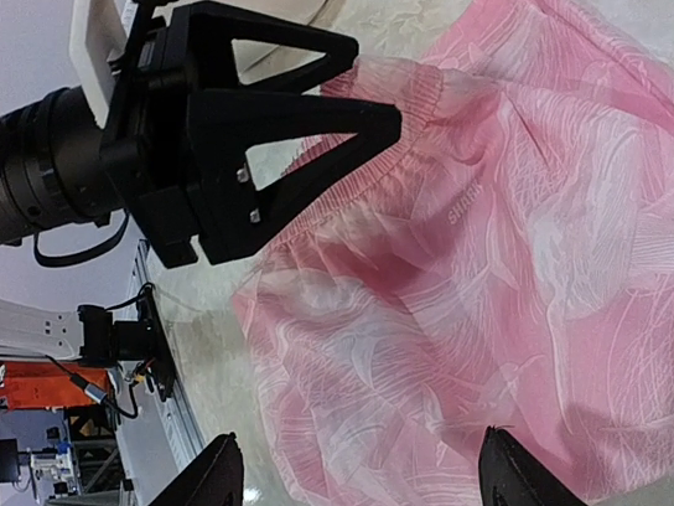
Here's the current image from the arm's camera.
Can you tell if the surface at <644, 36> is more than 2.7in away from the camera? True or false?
true
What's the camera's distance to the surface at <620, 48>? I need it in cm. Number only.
14.8
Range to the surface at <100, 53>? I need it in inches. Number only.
4.7
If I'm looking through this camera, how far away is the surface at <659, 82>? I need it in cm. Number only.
13.5
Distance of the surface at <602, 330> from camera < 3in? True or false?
false
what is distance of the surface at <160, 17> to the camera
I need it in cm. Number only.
15.9
